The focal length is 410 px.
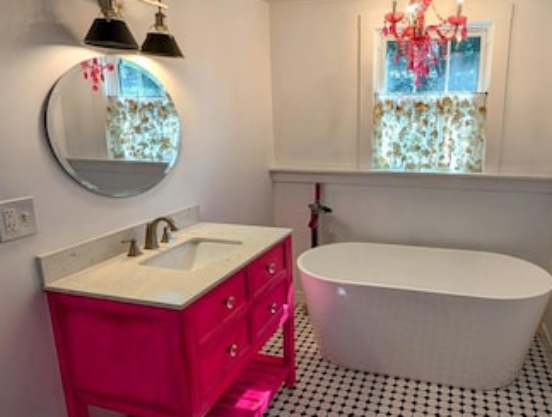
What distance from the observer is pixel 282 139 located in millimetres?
3146

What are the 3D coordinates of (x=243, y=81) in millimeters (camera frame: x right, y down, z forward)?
(-181, -817, 2712)

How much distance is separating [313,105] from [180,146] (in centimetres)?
122

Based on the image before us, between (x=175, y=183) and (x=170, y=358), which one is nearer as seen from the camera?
(x=170, y=358)

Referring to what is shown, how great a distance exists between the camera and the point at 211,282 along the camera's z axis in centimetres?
149

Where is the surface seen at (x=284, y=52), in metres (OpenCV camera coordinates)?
(0.09, -1.12, 2.98)

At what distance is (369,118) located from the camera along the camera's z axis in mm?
2864

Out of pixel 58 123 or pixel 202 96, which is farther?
pixel 202 96

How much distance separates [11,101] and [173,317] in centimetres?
84

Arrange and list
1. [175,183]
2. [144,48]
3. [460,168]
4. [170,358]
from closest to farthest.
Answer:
[170,358] < [144,48] < [175,183] < [460,168]

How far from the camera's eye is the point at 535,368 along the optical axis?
2.27 meters

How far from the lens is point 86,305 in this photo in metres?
1.51

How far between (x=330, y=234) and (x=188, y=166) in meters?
1.33

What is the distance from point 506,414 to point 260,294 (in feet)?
4.56

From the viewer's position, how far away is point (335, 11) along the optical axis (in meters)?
2.79

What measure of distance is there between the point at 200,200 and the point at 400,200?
142cm

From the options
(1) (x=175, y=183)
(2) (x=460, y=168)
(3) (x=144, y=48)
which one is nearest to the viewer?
(3) (x=144, y=48)

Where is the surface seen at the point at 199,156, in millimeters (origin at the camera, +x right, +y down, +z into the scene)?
(-392, -281, 2311)

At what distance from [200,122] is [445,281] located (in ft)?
6.09

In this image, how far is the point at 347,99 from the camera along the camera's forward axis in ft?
9.49

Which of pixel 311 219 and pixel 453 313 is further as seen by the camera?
pixel 311 219

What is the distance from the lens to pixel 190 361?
54.8 inches

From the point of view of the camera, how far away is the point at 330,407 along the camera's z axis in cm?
213
